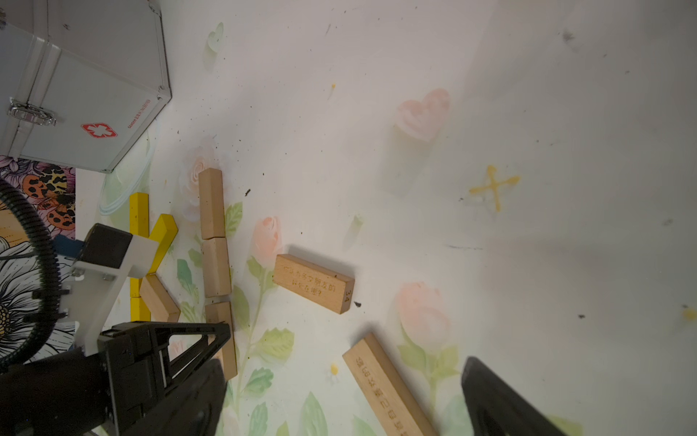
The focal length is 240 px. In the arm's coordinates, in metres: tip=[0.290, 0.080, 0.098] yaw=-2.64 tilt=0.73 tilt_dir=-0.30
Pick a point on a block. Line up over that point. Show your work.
Block: pixel (400, 415)
Spot straight below the gripper: (411, 308)
Gap right in the picture ~ -0.003 m
Gap up in the picture ~ -0.062 m
Picture right, in the arm's axes = (cos(yaw), sin(yaw)) = (cos(-2.64), sin(-2.64)) = (-0.877, -0.481)
Picture up, in the arm's axes = (-sin(yaw), cos(yaw)) = (0.481, -0.877)
Move = gap right * picture right + gap up * picture up = -0.003 * (-0.877, -0.481) + (-0.062) * (0.481, -0.877) = (-0.027, 0.056) m
Target = tip + move = (0.290, 0.080) + (-0.027, 0.056) = (0.263, 0.136) m
Distance to move = sqrt((-0.027)**2 + 0.056**2) = 0.062 m
Already lined up (within 0.02 m)? 0.062 >= 0.02, so no
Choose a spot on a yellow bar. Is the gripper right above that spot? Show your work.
Yellow bar: pixel (165, 229)
Spot straight below the gripper: (411, 308)
Gap right in the picture ~ -0.326 m
Gap up in the picture ~ 0.056 m
Picture right, in the arm's axes = (cos(yaw), sin(yaw)) = (cos(-2.64), sin(-2.64)) = (-0.877, -0.481)
Picture up, in the arm's axes = (-sin(yaw), cos(yaw)) = (0.481, -0.877)
Move = gap right * picture right + gap up * picture up = -0.326 * (-0.877, -0.481) + 0.056 * (0.481, -0.877) = (0.313, 0.108) m
Target = tip + move = (0.290, 0.080) + (0.313, 0.108) = (0.603, 0.188) m
Distance to move = sqrt(0.313**2 + 0.108**2) = 0.331 m
Lined up (within 0.02 m)? 0.331 >= 0.02, so no
